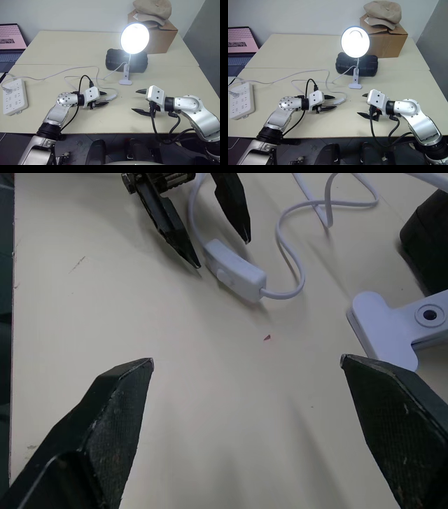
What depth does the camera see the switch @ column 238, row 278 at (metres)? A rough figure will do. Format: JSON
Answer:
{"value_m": 0.21}
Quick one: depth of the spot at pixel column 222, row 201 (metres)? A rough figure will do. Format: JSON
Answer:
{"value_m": 0.23}
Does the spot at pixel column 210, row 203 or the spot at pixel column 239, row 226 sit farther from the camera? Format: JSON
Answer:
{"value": "spot at pixel column 210, row 203"}
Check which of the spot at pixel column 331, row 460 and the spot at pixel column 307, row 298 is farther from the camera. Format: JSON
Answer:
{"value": "spot at pixel column 307, row 298"}
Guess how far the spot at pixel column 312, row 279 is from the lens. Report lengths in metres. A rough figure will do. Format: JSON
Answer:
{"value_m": 0.25}
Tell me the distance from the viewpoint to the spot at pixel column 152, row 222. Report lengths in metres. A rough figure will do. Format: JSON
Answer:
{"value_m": 0.25}
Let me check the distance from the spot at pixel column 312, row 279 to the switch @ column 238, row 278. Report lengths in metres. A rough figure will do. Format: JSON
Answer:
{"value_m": 0.08}
